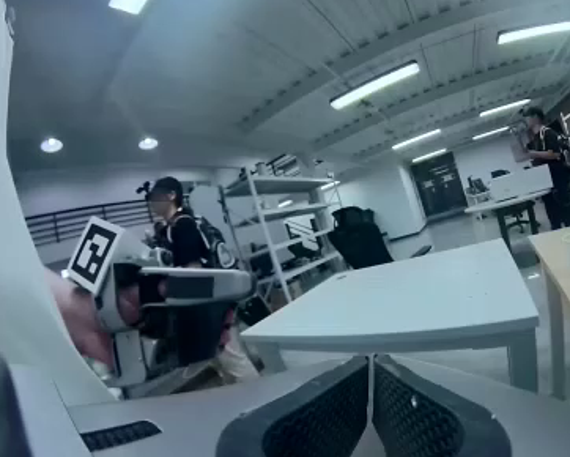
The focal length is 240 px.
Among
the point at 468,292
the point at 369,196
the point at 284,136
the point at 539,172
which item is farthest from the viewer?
the point at 369,196

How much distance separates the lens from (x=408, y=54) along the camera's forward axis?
2.398 metres

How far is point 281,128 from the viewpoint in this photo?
4062mm

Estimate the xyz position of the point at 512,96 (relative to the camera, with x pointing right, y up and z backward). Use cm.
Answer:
(458.9, 307.0, -324.2)

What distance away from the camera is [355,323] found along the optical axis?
1.647 feet

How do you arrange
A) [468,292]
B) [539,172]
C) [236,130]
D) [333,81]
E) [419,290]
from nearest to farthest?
[468,292] < [419,290] < [539,172] < [333,81] < [236,130]

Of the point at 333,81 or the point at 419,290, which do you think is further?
the point at 333,81

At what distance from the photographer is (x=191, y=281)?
0.222 metres

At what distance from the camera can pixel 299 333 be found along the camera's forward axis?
22.81 inches

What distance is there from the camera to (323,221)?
177.83 inches

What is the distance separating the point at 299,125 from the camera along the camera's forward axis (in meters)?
4.092

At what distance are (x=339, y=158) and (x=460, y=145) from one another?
2.899 meters

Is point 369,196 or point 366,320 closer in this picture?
point 366,320

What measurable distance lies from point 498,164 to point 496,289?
5.719m

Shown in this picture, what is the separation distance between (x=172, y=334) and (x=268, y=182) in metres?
2.941

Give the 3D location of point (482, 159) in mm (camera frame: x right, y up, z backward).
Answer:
(4319, 1688, -4070)

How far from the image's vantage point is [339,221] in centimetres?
160.7

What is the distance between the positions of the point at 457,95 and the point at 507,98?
1.532 m

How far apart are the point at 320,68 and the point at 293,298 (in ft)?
9.092

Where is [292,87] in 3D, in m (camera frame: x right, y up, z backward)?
(0.001, 1.826, -2.959)

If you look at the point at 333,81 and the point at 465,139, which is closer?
the point at 333,81

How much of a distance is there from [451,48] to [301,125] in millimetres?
2651

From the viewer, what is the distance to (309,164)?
15.743ft
